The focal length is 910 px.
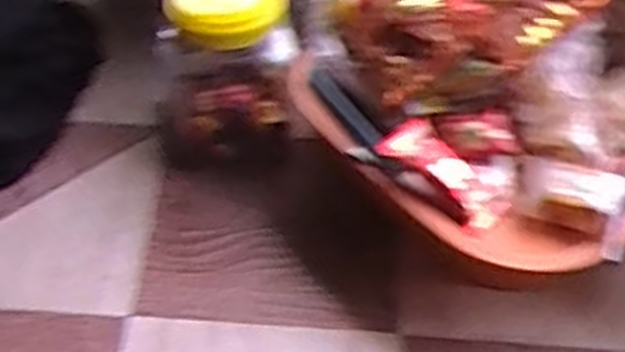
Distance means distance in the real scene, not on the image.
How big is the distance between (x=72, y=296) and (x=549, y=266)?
0.366 m

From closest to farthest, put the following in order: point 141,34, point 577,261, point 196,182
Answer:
point 577,261 < point 196,182 < point 141,34

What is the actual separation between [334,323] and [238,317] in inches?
2.94

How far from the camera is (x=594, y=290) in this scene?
2.417ft

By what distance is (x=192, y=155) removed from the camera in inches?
32.11

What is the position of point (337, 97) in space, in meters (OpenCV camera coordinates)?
(0.020, -0.064, 0.762)

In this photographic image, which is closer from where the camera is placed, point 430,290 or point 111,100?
point 430,290

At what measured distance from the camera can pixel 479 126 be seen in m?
0.712

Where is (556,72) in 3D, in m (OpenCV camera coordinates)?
(0.186, -0.078, 0.724)

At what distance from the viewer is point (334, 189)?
0.771m

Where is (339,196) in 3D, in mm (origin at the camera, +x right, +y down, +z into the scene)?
(23, 17, 765)

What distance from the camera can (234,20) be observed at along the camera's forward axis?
0.729 meters

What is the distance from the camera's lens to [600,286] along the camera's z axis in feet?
2.424

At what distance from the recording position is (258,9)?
2.393ft

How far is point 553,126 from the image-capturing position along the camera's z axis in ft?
2.366

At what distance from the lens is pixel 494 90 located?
2.372ft

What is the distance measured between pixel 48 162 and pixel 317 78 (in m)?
0.250

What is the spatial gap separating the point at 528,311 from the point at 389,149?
171 millimetres

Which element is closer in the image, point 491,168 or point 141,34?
point 491,168

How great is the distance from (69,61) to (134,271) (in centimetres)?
21.5

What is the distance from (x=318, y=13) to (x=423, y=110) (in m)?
0.145

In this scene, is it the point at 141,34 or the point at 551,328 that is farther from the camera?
the point at 141,34

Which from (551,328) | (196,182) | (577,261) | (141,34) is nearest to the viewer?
(577,261)
